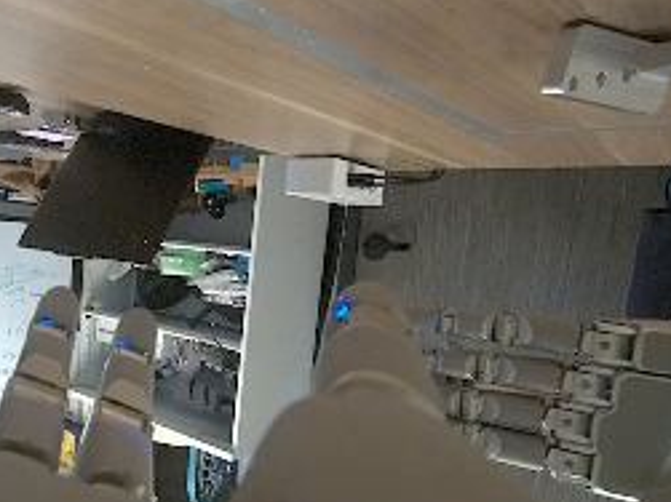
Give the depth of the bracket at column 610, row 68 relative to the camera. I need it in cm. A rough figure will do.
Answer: 37 cm
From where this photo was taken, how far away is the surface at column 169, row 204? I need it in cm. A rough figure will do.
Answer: 71 cm
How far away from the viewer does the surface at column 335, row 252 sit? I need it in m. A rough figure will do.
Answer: 2.09 m
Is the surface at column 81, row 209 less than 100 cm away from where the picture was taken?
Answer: yes
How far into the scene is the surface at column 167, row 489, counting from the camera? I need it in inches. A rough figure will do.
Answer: 88 in
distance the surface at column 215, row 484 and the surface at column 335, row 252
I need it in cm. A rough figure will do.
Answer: 89 cm
